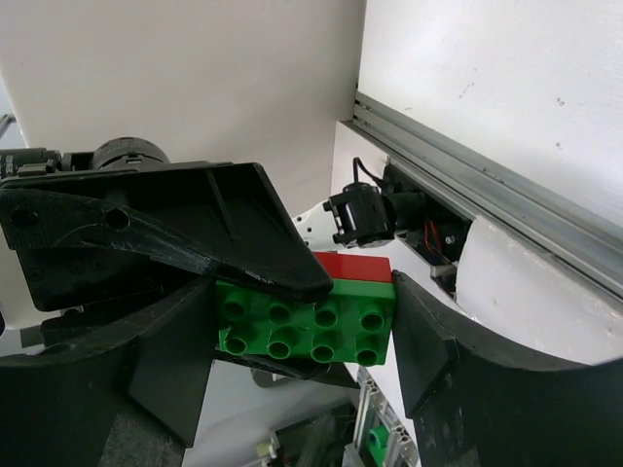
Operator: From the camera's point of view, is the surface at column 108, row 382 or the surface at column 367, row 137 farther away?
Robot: The surface at column 367, row 137.
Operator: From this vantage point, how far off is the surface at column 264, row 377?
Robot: 267.8 centimeters.
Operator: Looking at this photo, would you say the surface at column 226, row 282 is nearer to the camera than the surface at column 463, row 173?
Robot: Yep.
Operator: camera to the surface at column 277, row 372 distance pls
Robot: 14.9 centimeters.
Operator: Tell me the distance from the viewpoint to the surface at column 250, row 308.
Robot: 13.2 centimeters.
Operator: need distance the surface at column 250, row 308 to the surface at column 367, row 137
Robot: 61.4 centimeters.
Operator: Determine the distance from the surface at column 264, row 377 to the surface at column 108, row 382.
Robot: 282.0 centimeters.
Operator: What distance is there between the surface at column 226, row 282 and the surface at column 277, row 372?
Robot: 4.4 centimeters.
